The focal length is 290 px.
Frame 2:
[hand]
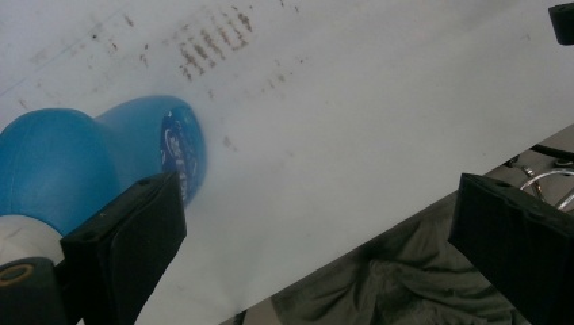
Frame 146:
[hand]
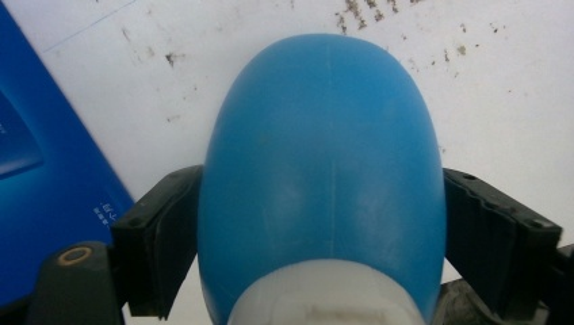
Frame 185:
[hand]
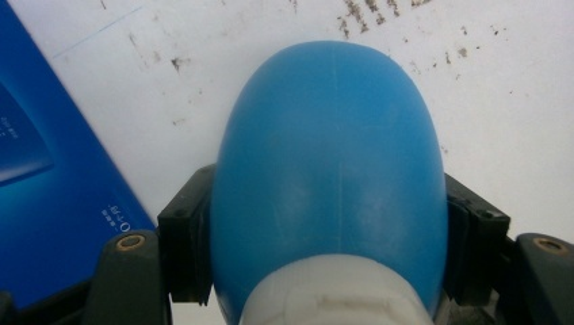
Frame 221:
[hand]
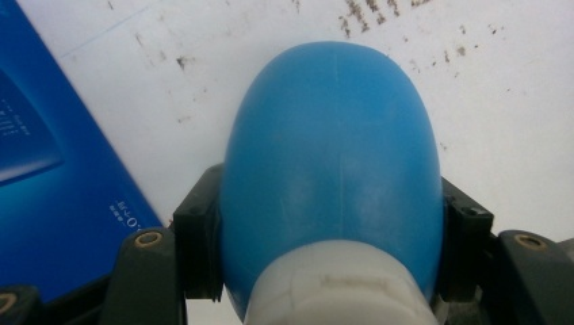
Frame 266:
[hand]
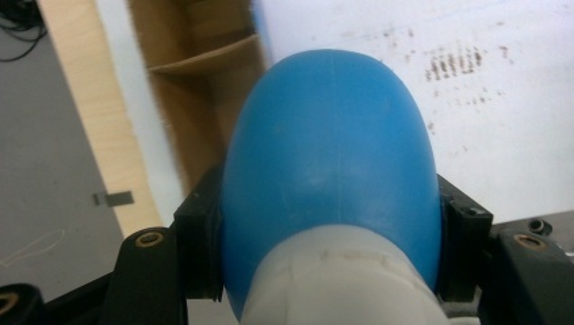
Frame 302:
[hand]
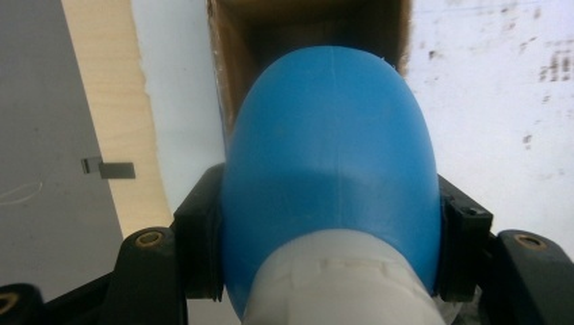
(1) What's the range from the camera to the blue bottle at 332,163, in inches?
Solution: 2.8 inches.
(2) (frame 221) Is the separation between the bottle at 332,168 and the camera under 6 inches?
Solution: Yes.
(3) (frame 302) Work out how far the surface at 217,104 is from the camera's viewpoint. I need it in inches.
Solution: 13.3 inches.
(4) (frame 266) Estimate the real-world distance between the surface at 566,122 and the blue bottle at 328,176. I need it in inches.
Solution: 19.6 inches.
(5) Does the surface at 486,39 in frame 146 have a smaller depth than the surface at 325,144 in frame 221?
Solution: No.
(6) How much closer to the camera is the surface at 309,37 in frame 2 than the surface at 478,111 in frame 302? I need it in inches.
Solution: 2.4 inches.
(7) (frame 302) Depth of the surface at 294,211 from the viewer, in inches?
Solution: 2.7 inches.
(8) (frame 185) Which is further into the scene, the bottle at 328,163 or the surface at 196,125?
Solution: The surface at 196,125.
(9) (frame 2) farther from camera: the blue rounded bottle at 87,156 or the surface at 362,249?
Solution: The surface at 362,249.
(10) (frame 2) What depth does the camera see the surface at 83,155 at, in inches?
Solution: 4.5 inches.
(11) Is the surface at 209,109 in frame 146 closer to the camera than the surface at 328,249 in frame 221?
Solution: No.
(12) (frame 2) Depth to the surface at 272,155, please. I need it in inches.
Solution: 10.9 inches.
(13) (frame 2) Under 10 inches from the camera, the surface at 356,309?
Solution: No.
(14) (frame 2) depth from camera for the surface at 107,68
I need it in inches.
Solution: 9.8 inches.
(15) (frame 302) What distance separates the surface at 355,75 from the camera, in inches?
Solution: 3.2 inches.
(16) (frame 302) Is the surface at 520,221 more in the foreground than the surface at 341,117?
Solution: No.
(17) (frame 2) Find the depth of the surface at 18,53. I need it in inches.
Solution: 9.5 inches.
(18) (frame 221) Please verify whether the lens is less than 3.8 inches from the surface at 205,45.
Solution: No.
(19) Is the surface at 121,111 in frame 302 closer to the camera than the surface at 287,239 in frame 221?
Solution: No.
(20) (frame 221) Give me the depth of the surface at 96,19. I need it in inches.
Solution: 7.9 inches.
